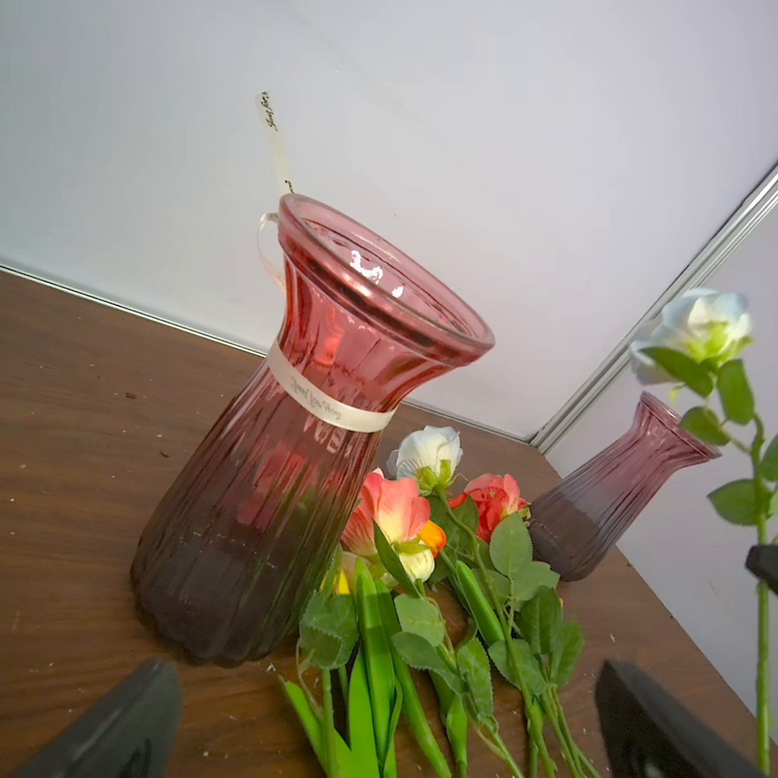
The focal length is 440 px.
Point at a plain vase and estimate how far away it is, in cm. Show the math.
Position in the image: (249, 517)
Endpoints: (145, 612), (401, 252)
Apparent span = sqrt((401 - 145)^2 + (612 - 252)^2) = 442 px
True span: about 21.0 cm
Distance = focal length * true span / apparent span = 440 * 21.0 / 442 = 20.9 cm
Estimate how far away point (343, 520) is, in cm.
22.3
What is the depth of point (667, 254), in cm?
71.8
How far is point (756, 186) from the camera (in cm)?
69.3
